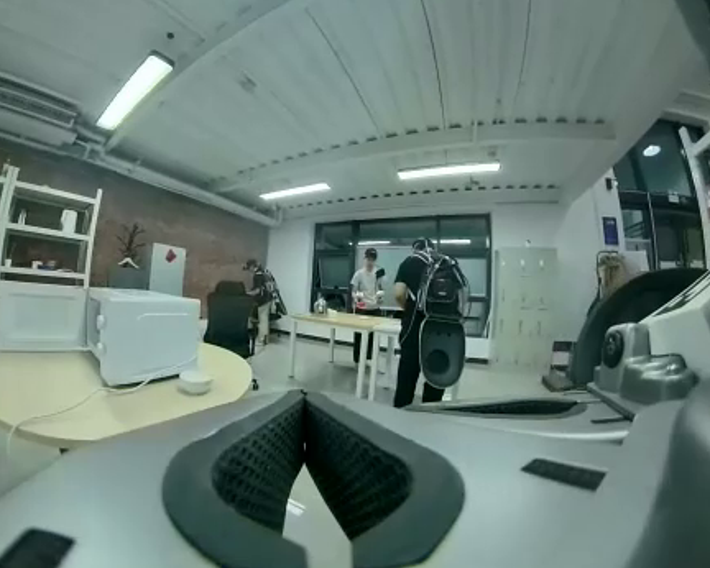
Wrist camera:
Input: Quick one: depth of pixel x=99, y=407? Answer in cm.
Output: 35.9 cm
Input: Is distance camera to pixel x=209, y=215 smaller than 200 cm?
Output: no
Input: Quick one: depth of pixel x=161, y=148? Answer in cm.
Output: 248.3 cm
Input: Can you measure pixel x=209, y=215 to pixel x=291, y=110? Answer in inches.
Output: 107.6 in
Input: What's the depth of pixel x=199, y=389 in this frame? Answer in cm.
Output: 58.5 cm
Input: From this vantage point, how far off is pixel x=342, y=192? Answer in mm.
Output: 4475 mm
